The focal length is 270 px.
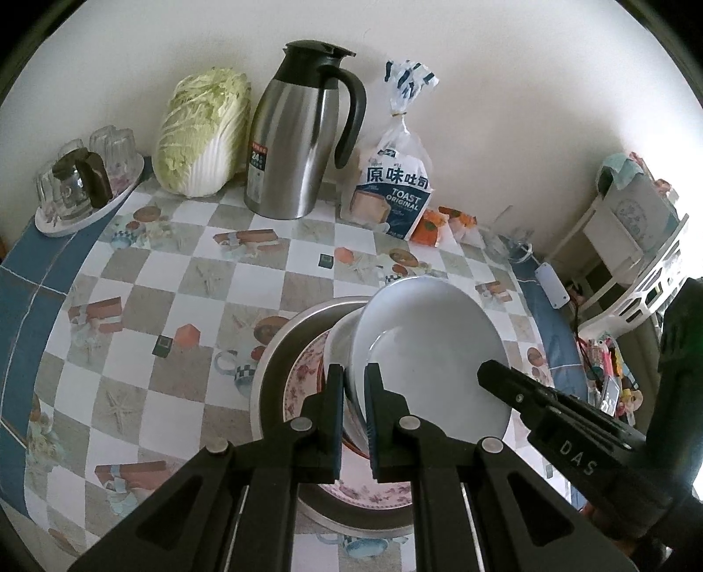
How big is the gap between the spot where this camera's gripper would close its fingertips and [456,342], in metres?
0.079

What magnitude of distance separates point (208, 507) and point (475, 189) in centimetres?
65.7

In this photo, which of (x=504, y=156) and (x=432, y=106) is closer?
(x=432, y=106)

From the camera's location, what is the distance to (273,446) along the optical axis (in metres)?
0.067

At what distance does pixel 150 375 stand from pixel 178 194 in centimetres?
31.1

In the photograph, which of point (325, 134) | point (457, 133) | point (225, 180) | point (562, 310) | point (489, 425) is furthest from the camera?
point (562, 310)

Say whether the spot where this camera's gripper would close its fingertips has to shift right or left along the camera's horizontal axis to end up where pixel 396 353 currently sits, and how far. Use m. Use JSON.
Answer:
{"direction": "right", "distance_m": 0.028}

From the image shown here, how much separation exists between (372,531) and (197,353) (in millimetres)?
240

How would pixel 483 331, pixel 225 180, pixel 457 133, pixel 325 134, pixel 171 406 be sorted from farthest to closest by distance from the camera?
pixel 457 133, pixel 225 180, pixel 325 134, pixel 171 406, pixel 483 331

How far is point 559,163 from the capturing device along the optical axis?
442 millimetres

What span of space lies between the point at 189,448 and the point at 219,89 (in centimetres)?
41.5

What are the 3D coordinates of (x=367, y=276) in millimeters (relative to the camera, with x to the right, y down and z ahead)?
(25, -36, 386)

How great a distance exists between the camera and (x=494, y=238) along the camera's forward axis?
529 mm

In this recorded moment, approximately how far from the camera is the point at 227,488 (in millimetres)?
54

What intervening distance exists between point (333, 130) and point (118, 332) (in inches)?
15.24

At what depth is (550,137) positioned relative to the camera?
393 mm

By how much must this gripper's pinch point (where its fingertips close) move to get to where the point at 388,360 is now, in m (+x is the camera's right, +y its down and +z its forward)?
(0.023, -0.001, 0.025)

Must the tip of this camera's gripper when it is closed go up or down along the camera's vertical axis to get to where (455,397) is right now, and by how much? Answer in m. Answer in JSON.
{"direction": "down", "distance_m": 0.026}

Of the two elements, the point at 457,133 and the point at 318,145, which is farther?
the point at 457,133

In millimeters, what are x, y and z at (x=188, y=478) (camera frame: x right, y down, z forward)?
(-43, 47, 50)

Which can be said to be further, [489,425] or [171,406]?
[171,406]

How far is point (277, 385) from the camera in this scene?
0.206 metres

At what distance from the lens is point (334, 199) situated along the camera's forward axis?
47.6cm

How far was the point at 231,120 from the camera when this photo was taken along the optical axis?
279 mm

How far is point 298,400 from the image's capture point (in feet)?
0.710

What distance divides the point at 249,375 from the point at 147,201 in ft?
1.152

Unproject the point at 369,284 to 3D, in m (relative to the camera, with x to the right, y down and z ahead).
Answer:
(0.027, -0.025, 0.378)
